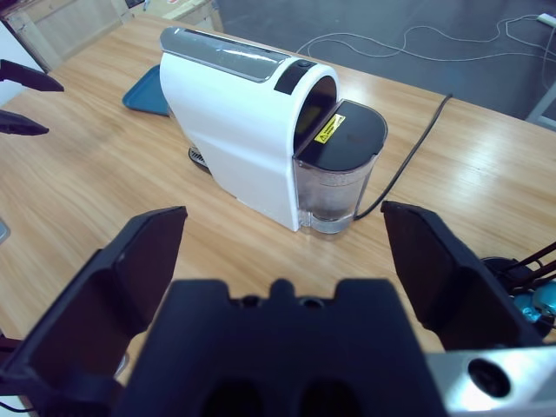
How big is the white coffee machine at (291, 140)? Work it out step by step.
True size ~ 26.2 cm
Endpoints: (161, 86), (369, 172)
Apparent size = sqrt((369 - 161)**2 + (172 - 86)**2) = 225 px
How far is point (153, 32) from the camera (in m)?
0.782
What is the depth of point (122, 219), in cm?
45.1
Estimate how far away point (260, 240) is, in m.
0.405
